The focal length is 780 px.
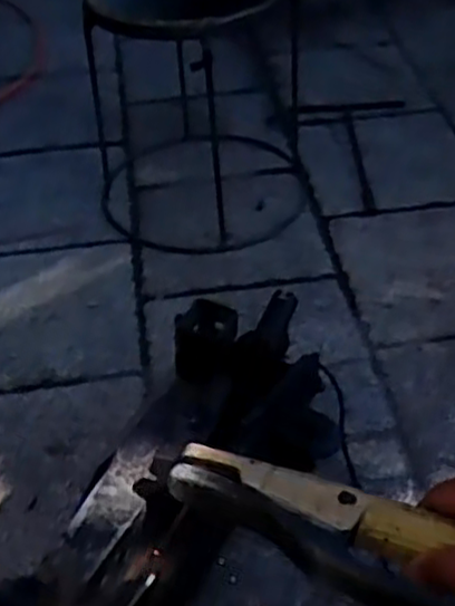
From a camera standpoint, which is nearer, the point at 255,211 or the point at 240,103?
the point at 255,211

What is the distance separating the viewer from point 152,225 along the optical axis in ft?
3.38

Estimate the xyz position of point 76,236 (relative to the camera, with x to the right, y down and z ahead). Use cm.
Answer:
(-20.1, -8.8, 104.0)

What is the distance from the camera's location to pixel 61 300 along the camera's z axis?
36.92 inches

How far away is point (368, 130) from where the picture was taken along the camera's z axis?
1.16 meters

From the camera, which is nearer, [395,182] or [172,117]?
[395,182]

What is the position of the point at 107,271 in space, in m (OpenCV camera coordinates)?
(-0.151, -0.039, 0.981)

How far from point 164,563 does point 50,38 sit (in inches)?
44.95

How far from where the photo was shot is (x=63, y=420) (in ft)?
2.64

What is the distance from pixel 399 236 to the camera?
101.1 cm

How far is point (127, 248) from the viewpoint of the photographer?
1008 millimetres

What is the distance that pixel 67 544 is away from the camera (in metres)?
0.51

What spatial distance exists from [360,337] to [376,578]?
1.496 feet

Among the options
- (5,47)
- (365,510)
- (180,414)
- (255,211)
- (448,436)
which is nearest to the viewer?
(365,510)

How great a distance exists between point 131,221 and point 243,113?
286 millimetres

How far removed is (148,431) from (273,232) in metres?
0.51

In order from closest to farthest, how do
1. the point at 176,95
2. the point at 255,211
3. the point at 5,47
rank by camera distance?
the point at 255,211 → the point at 176,95 → the point at 5,47

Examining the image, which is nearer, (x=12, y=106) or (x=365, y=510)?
(x=365, y=510)

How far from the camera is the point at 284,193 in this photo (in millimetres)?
1084

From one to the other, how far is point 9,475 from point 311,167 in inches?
23.78

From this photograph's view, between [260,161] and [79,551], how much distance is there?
75.4 centimetres

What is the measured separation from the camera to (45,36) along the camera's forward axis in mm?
1475

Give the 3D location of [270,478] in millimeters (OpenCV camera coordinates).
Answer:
(28, 113, 493)
